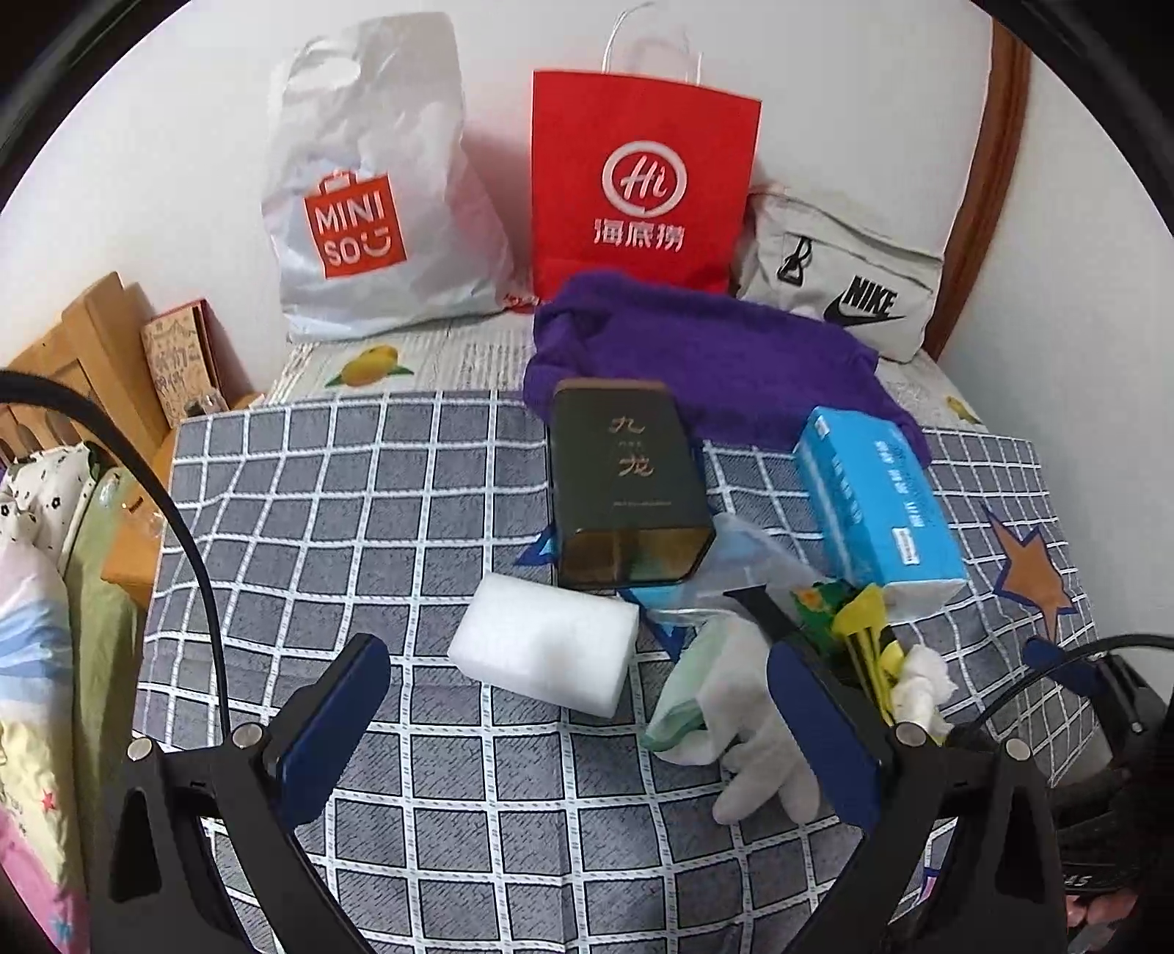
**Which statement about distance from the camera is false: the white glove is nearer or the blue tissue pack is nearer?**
The blue tissue pack is nearer

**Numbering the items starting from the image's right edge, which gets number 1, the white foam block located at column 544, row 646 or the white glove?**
The white glove

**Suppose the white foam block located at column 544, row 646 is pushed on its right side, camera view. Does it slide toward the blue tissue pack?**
No

